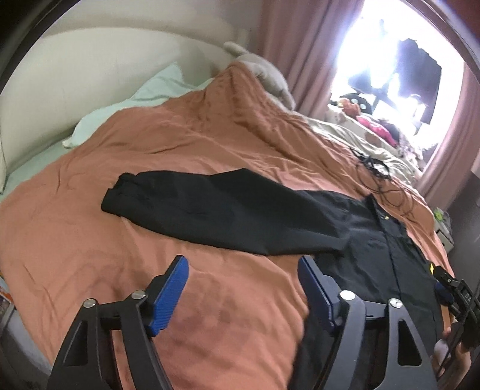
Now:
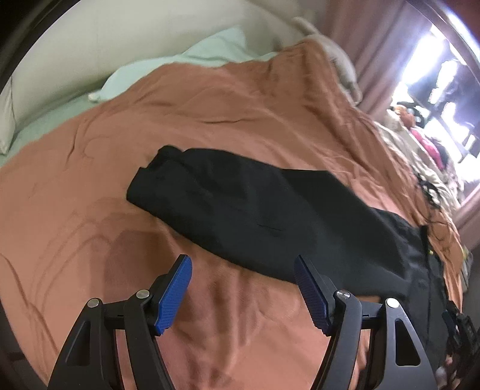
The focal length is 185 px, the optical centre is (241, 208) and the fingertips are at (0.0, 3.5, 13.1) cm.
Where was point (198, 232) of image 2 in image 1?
[148, 223]
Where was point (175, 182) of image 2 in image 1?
[130, 194]
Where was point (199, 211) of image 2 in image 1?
[147, 209]
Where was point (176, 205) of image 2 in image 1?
[132, 207]
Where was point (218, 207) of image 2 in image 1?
[158, 205]
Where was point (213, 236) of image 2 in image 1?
[158, 224]
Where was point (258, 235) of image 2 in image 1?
[187, 219]
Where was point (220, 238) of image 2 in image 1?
[162, 225]
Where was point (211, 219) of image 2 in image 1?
[153, 213]
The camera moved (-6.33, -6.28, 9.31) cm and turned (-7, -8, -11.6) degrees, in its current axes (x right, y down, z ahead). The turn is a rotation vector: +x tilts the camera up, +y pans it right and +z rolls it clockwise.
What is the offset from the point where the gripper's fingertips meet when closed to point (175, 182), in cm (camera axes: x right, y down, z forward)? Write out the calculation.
Match in image 1: (130, 194)
Lens distortion: too large to triangulate
Estimated depth ≈ 20.0 cm
Right of the camera ≈ -7.6 cm
Down from the camera ≈ -3.0 cm
From the fingertips = (right, down, depth) - fingertips = (-7.6, -3.0, 20.0) - (0.0, 3.5, 13.1) = (-7.6, -6.5, 6.9) cm
Is that point where the fingertips would close? no
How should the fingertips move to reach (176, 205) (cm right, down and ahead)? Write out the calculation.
Match in image 1: (132, 207)
Lens distortion: too large to triangulate
Estimated depth ≈ 18.5 cm
Right of the camera ≈ -6.8 cm
Down from the camera ≈ -0.3 cm
From the fingertips = (right, down, depth) - fingertips = (-6.8, -0.3, 18.5) - (0.0, 3.5, 13.1) = (-6.8, -3.8, 5.4) cm
Is that point where the fingertips would close? no
